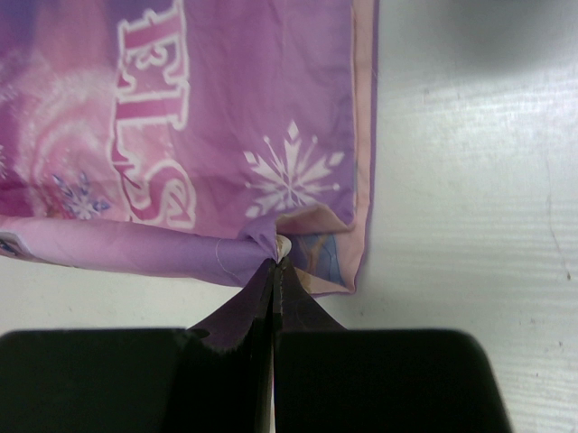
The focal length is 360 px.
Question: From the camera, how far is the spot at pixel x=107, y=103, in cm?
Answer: 28.2 centimetres.

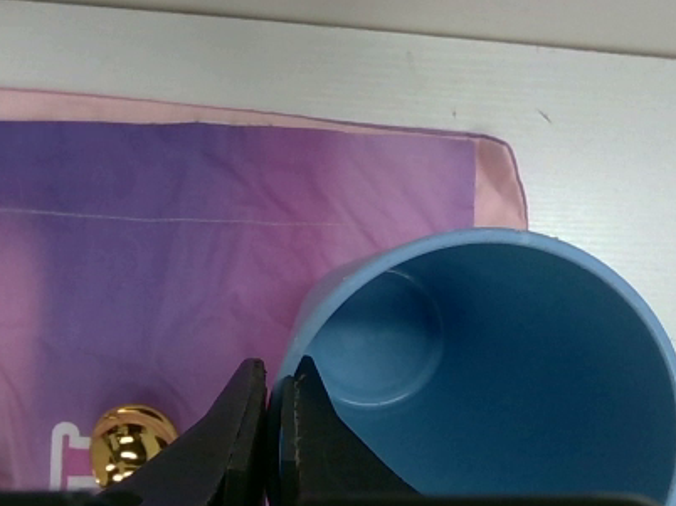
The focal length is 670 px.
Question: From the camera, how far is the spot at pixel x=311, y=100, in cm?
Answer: 32.5 centimetres.

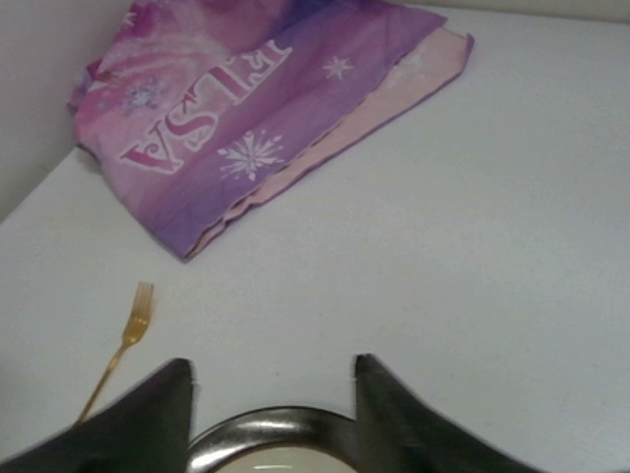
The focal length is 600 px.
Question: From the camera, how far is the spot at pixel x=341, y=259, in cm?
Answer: 52.9 centimetres.

